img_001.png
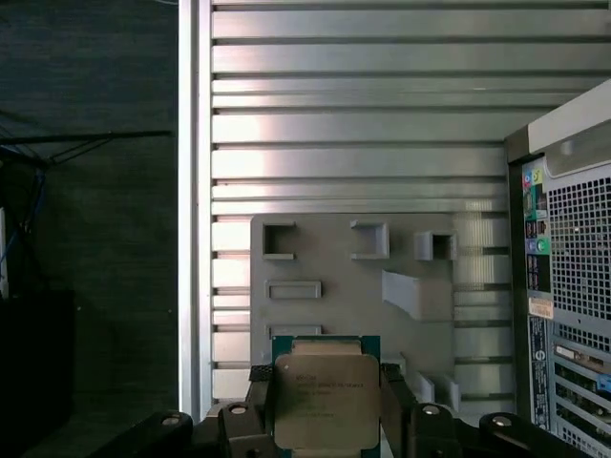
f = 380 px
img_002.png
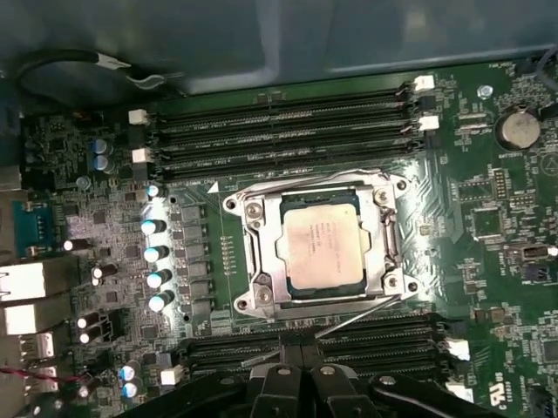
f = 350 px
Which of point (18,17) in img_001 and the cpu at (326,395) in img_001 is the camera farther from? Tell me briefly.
Point (18,17) in img_001.
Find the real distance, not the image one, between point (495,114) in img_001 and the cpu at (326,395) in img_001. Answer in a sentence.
They're about 0.392m apart.
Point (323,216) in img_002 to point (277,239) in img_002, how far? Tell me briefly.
About 0.027m, straight-line.
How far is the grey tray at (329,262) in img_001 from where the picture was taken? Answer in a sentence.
That's 0.408m.
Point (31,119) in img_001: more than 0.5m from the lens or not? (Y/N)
Y.
